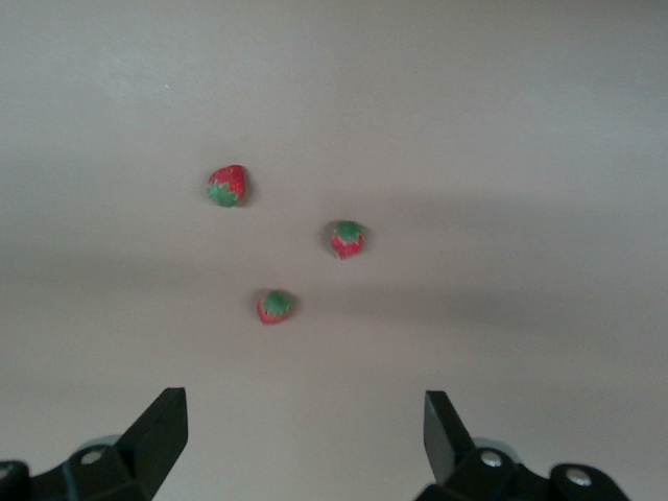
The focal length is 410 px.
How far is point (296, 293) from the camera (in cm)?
40.5
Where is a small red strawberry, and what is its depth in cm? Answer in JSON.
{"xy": [225, 188], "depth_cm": 34.5}
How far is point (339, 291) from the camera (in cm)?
40.4
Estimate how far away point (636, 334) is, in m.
0.42
